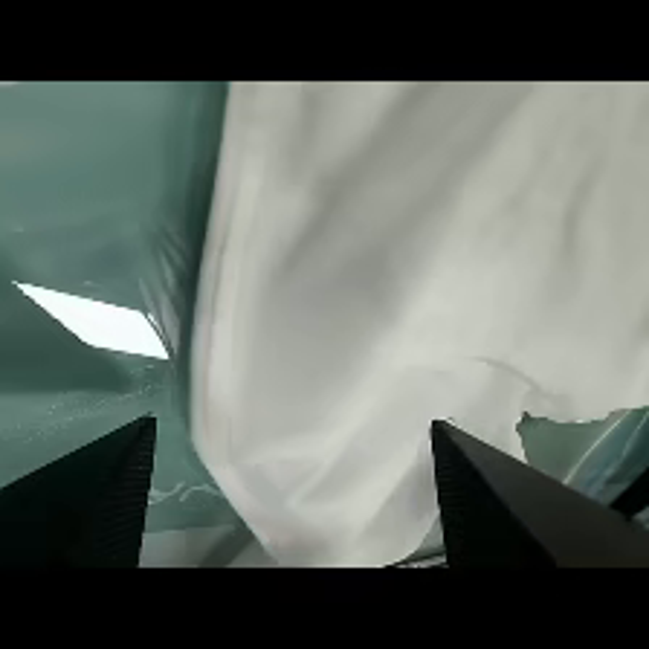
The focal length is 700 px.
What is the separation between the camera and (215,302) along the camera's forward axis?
0.176 m

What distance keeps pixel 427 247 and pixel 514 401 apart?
0.161 metres

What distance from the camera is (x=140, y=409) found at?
18.8cm

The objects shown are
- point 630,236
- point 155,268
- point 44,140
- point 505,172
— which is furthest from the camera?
point 630,236

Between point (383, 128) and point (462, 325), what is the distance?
0.361ft

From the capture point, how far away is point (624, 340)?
0.381 meters

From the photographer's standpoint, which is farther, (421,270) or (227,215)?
(421,270)

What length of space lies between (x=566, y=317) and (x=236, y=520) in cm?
17.0

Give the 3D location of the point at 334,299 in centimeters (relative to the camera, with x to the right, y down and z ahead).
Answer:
(0.9, -1.0, 20.3)

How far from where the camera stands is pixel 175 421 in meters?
0.200

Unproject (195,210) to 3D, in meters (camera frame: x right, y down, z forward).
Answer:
(-0.024, -0.028, 0.154)

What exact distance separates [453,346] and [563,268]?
56mm

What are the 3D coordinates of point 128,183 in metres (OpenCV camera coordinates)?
(-0.035, -0.031, 0.140)

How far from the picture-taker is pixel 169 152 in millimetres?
141

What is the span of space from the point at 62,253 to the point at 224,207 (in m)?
0.037

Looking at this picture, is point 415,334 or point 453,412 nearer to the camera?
point 415,334

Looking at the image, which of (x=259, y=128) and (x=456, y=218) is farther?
(x=456, y=218)

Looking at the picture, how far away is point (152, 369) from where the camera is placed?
18.1 cm

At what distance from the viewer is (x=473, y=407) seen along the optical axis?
0.319 meters

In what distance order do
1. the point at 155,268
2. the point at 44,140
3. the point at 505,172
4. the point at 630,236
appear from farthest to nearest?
the point at 630,236, the point at 505,172, the point at 155,268, the point at 44,140

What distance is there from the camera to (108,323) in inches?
6.36

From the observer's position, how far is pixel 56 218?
0.136m

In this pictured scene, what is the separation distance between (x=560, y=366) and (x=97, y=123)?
283 mm
